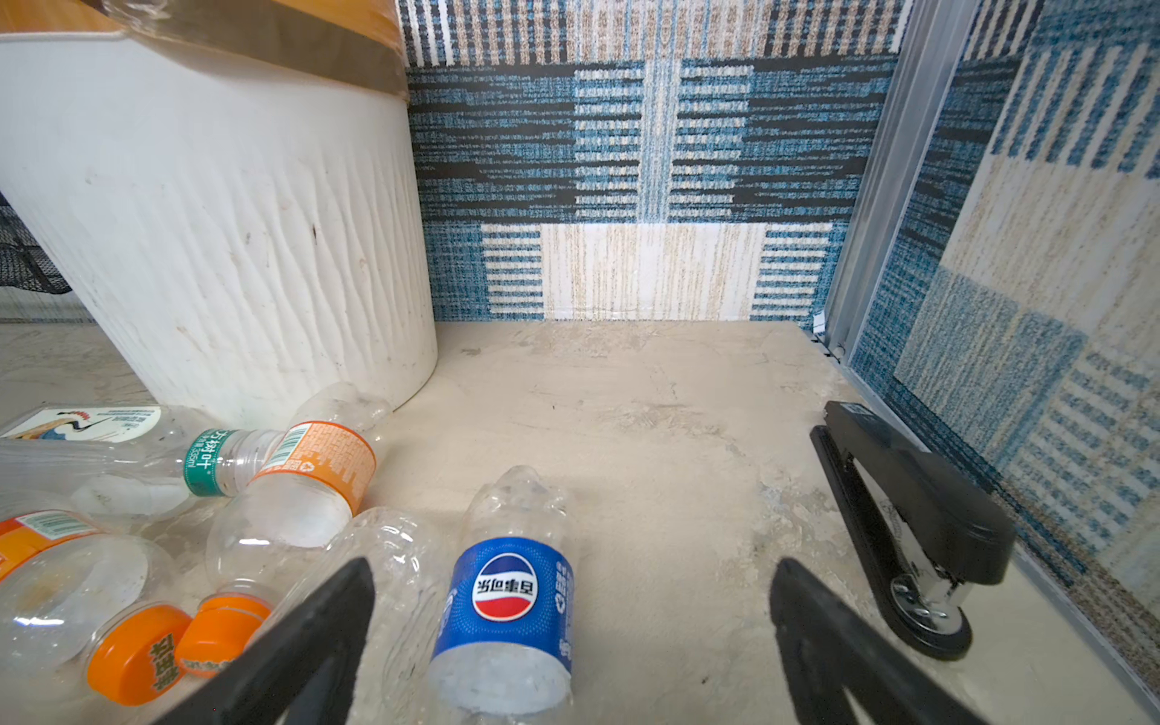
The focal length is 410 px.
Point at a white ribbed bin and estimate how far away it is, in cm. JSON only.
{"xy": [207, 179], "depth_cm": 21.8}
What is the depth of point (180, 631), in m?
0.175
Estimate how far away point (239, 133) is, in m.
0.216
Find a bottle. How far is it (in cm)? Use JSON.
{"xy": [501, 658], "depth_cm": 15.3}
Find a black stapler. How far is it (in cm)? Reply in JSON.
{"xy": [932, 534], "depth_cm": 19.0}
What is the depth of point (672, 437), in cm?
32.5
